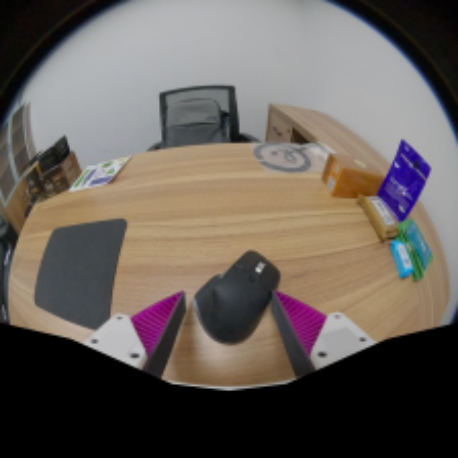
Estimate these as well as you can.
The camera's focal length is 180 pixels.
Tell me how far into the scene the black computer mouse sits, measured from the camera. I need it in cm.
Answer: 16.7 cm
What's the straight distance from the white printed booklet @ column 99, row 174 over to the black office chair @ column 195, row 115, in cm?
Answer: 54.8 cm
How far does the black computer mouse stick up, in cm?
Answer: 4.9 cm
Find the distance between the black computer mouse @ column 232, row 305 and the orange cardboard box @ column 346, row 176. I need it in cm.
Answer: 33.3 cm
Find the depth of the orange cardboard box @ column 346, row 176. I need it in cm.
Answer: 30.3 cm
